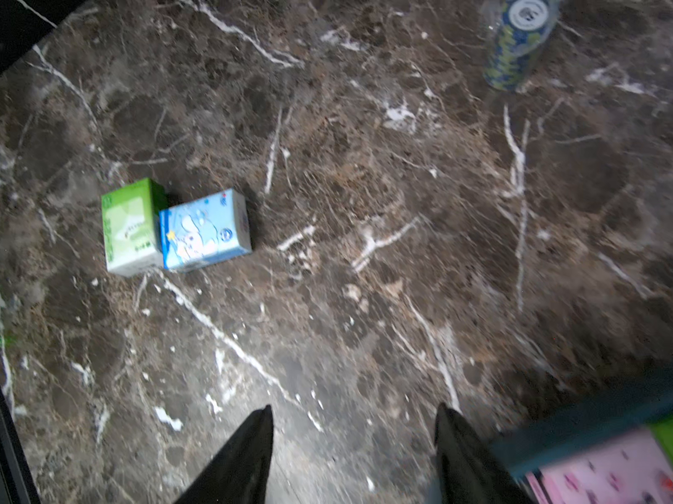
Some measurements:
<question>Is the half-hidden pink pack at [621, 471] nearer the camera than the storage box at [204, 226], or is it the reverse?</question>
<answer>The half-hidden pink pack</answer>
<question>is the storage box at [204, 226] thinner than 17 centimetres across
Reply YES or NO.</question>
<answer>YES</answer>
